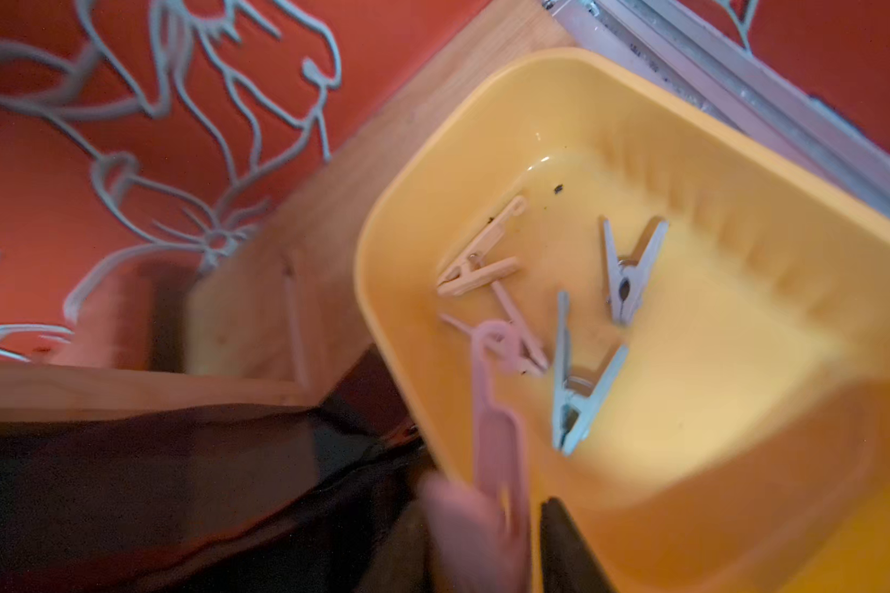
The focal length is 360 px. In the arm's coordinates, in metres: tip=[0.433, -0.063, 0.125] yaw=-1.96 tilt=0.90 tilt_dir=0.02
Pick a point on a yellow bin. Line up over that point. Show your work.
Yellow bin: at (817, 236)
Spot straight below the gripper: (575, 488)
Error right in the picture: about 0.101 m
Error up in the picture: about 0.083 m
Picture right, in the arm's axes = (cos(yaw), sin(yaw)) = (cos(-1.96), sin(-1.96)) = (-0.379, -0.925)
Picture up, in the arm's axes = (-sin(yaw), cos(yaw)) = (0.925, -0.379)
Move = error right * picture right + error up * picture up = 0.101 * (-0.379, -0.925) + 0.083 * (0.925, -0.379) = (0.038, -0.125) m
Goal = tip + move = (0.433, -0.063) + (0.038, -0.125) = (0.471, -0.188) m
Distance to move = sqrt(0.038^2 + (-0.125)^2) = 0.131 m
Lined up before the move (within 0.02 m)? 0.131 >= 0.02, so no
